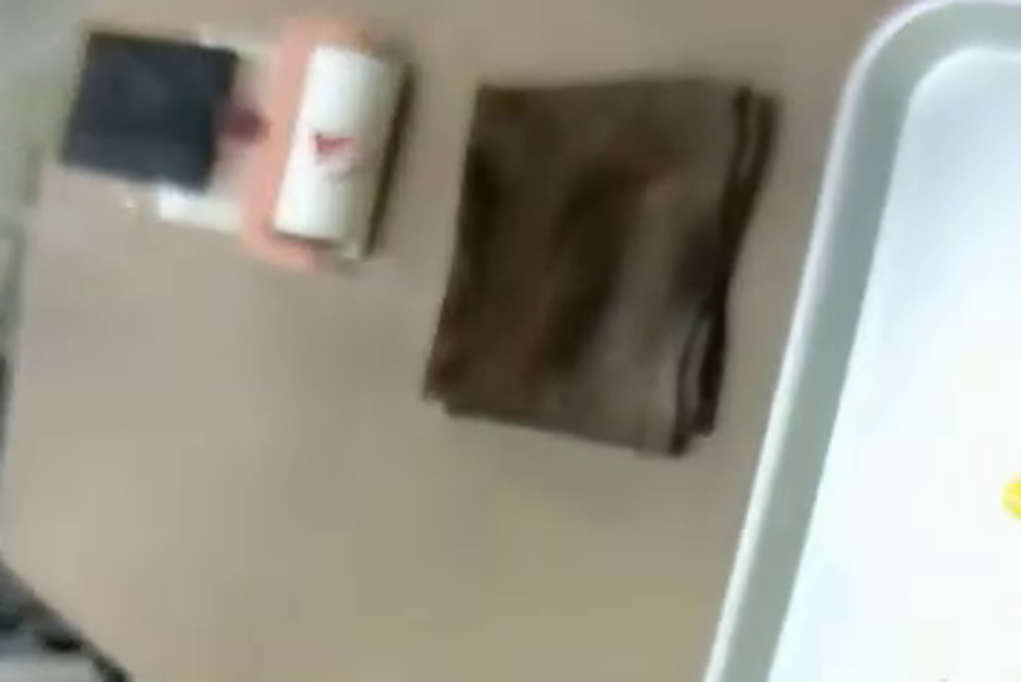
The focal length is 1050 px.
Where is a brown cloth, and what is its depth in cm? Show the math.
Position in the image: (608, 191)
Opposite edges: (562, 430), (630, 83)
Apparent span = sqrt((630 - 562)^2 + (430 - 83)^2) = 354 px
Physical span: about 15.8 cm
Distance = focal length * physical span / apparent span = 1050 * 15.8 / 354 = 46.9 cm
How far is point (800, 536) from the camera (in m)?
0.400
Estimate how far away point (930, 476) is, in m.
0.377
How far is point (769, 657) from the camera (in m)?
0.403
